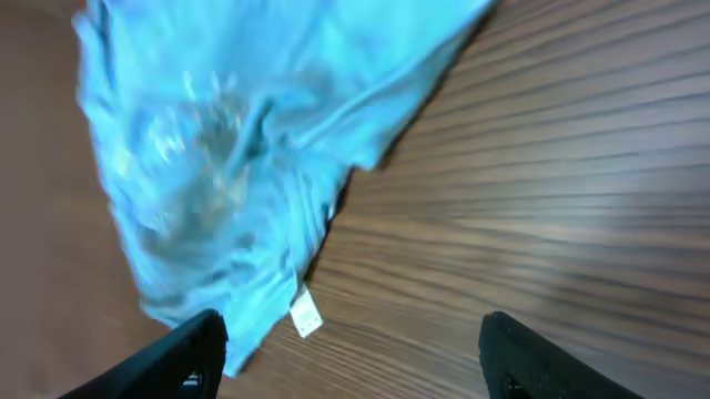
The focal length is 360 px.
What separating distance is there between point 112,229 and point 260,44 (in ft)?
1.25

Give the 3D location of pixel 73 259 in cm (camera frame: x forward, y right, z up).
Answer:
(62.5, -48.8, -10.9)

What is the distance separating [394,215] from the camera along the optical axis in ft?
0.72

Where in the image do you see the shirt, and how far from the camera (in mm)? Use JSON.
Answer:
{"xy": [244, 144], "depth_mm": 300}

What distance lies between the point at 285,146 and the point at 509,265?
0.18m

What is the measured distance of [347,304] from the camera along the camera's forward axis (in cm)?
24.0

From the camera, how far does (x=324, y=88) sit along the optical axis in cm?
25.2

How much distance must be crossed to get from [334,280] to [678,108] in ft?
0.65

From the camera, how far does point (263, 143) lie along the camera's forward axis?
0.29 meters

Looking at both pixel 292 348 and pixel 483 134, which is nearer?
pixel 483 134

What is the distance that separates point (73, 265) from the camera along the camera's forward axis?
0.62 m

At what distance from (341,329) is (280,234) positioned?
0.09m

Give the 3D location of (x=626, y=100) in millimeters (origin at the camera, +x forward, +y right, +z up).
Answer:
(150, 115, 41)

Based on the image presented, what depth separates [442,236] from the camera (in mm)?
199

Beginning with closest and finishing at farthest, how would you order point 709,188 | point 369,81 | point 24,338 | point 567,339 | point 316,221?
1. point 709,188
2. point 567,339
3. point 369,81
4. point 316,221
5. point 24,338

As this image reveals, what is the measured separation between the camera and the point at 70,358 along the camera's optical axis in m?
0.62

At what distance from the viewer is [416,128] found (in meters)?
0.21

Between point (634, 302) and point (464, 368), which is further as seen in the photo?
point (464, 368)
